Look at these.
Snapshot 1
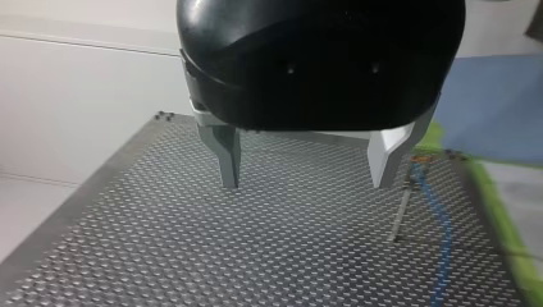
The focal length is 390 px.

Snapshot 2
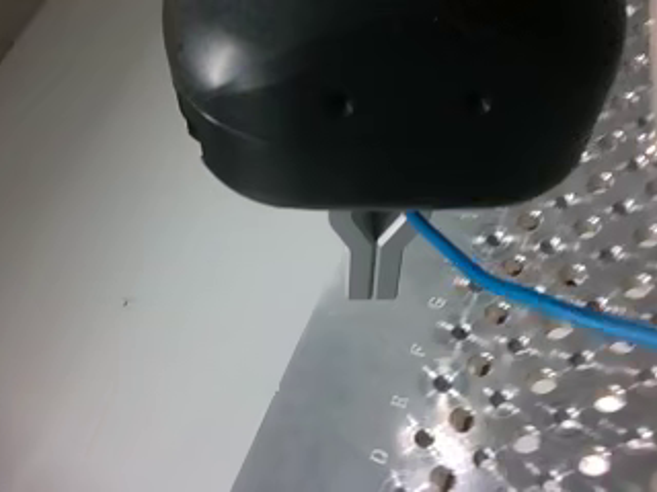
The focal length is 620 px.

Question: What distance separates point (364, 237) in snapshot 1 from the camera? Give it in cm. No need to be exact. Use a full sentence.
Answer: The image puts point (364, 237) in snapshot 1 at a depth of 69 cm.

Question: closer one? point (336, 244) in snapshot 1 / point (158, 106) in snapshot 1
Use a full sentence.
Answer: Measured from the camera, the closer of point (336, 244) in snapshot 1 and point (158, 106) in snapshot 1 is point (336, 244) in snapshot 1.

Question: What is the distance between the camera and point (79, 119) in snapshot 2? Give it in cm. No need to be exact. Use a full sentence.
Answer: From where the picture was taken, point (79, 119) in snapshot 2 is about 174 cm away.

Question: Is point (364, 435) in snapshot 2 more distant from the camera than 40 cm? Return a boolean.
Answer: False

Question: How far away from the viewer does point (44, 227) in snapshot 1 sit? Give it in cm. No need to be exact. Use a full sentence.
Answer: Relative to the camera, point (44, 227) in snapshot 1 sits at a depth of 64 cm.

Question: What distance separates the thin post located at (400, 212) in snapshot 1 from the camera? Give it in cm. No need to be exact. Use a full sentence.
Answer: The z-distance from the camera to the thin post located at (400, 212) in snapshot 1 is 67 cm.

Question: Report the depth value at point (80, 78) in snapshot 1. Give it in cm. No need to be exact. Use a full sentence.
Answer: The distance between the lens and point (80, 78) in snapshot 1 is 155 cm.

